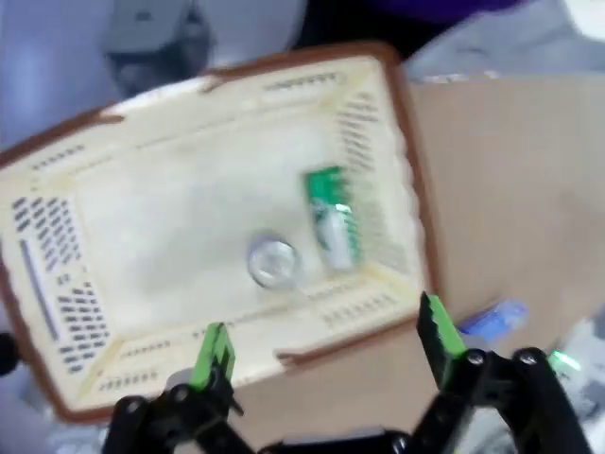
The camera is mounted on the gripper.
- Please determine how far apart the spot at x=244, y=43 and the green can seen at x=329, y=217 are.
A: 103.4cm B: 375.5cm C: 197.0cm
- A
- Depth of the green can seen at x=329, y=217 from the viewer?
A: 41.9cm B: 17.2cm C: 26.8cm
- A
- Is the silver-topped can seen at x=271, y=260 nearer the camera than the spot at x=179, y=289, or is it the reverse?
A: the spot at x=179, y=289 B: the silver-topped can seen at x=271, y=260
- B
